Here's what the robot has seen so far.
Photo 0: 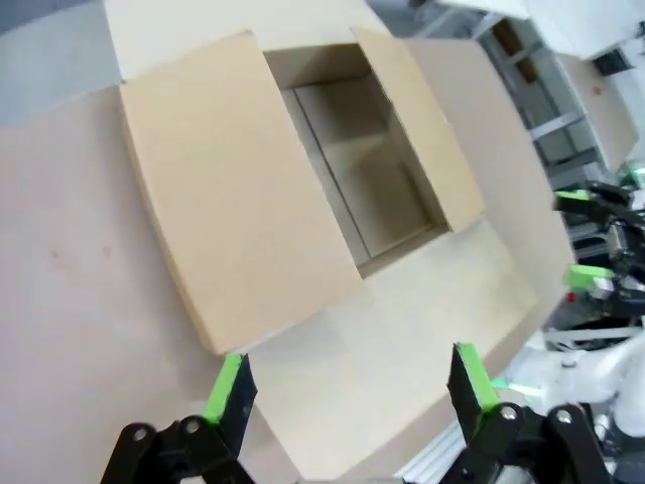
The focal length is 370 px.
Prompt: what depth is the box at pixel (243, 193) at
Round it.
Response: 27 cm

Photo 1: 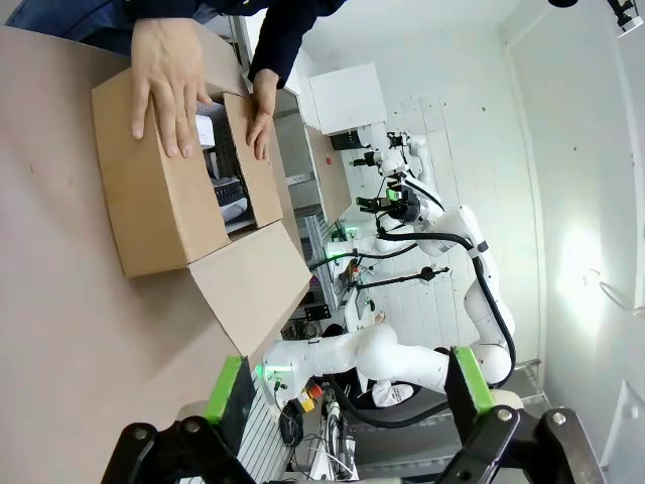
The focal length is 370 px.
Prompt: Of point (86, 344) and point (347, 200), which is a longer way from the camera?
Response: point (347, 200)

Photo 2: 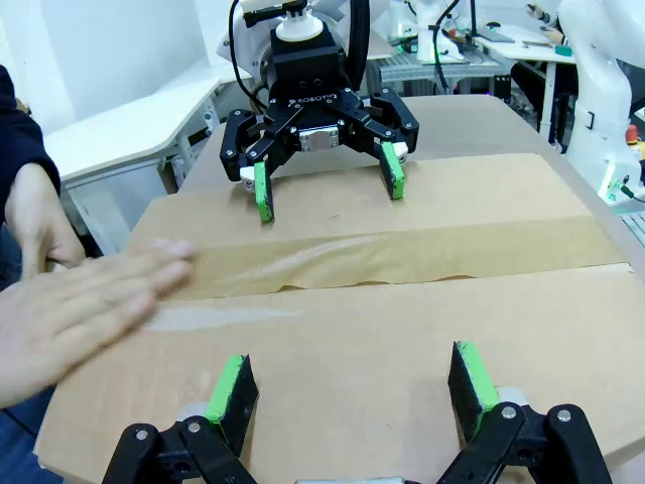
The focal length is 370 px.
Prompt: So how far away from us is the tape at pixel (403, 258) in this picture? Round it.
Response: 21 cm

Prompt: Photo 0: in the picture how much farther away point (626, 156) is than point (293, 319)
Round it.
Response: 117 cm

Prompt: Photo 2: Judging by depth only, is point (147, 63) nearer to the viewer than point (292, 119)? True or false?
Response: false

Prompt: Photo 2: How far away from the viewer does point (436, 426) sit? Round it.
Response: 12 cm

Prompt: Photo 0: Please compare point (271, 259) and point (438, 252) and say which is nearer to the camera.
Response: point (271, 259)

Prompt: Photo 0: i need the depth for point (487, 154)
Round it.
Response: 62 cm

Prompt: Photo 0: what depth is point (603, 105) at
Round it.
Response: 142 cm

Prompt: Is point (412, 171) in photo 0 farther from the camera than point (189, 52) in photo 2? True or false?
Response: false

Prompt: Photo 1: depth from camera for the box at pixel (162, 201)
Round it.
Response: 38 cm

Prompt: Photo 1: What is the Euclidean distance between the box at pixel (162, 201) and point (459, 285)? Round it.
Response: 330 cm

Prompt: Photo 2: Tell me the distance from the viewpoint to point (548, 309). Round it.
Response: 15 cm

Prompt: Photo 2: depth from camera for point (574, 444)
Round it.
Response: 7 cm

